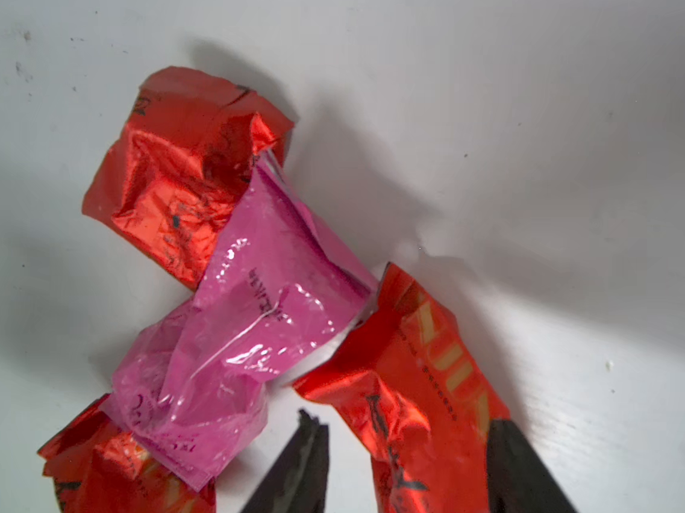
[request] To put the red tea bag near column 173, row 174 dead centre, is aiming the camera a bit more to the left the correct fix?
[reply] yes
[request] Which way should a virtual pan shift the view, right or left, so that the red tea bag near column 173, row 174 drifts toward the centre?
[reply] left
